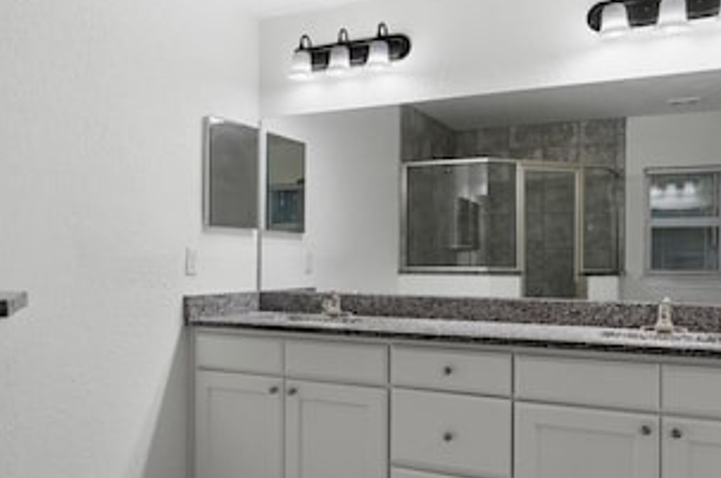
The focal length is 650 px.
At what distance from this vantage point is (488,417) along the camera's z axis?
88.0 inches

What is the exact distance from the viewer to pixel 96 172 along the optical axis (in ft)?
7.70

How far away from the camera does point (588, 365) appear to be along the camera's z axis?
6.94ft

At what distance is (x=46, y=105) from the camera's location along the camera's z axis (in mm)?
2155

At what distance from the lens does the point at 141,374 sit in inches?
99.4

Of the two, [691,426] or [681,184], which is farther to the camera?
[681,184]

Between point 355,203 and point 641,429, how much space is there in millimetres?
1581

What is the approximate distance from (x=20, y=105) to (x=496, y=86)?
1.86 meters

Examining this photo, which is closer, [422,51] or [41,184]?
[41,184]

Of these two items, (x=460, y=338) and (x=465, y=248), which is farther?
(x=465, y=248)

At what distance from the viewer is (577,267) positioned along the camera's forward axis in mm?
2678

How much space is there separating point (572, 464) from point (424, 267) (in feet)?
3.58

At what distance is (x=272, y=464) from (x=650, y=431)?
1415 mm

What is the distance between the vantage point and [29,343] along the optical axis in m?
2.06

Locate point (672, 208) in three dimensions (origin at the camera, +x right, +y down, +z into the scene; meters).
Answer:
(1.21, -0.11, 2.56)

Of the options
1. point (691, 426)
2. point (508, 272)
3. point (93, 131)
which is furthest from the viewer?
point (508, 272)

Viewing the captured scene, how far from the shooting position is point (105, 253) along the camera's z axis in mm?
2384

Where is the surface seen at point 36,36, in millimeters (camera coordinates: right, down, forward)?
(-1076, -666, 2127)

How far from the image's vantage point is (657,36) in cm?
260

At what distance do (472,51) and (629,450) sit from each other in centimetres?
175

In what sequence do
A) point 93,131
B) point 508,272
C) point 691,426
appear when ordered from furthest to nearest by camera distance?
point 508,272
point 93,131
point 691,426

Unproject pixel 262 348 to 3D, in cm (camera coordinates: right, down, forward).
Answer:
(-40, 46, 263)

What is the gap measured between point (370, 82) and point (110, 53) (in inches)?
46.9
